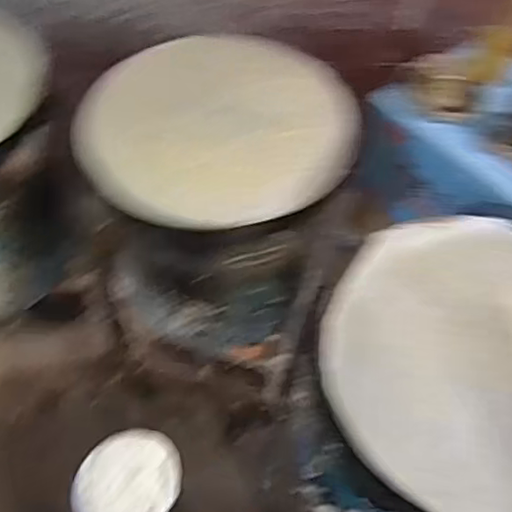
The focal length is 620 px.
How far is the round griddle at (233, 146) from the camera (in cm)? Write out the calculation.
Edge pixels: (71, 133), (360, 133)
True span ≈ 42.6 cm
Apparent span = 360 − 71 = 289 px
Depth = focal length × true span / apparent span = 620 × 42.6 / 289 = 91.4 cm
